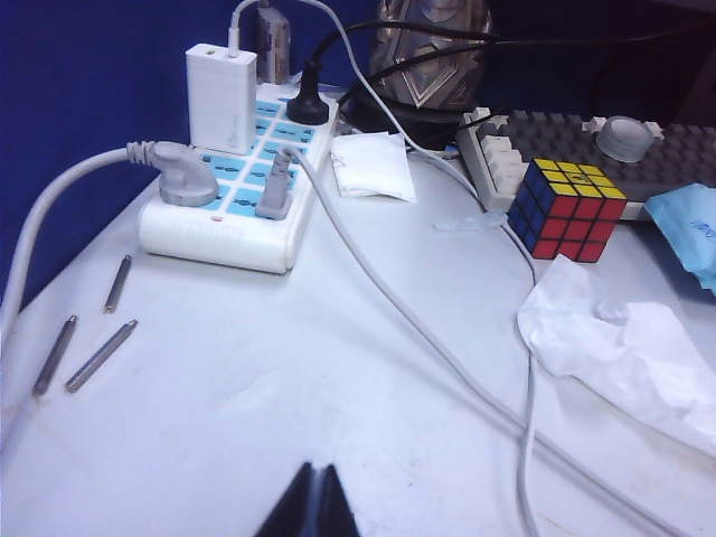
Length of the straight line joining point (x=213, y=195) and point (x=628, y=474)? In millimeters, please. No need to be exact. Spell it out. two hundred ninety millimetres
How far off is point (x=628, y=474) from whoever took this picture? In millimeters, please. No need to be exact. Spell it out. two hundred fifty-five millimetres
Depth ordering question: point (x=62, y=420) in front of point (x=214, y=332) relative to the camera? yep
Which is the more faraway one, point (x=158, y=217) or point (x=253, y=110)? point (x=253, y=110)
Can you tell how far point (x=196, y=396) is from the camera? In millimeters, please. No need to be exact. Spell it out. two hundred fifty-eight millimetres
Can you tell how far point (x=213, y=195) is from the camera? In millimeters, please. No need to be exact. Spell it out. three hundred thirty-eight millimetres
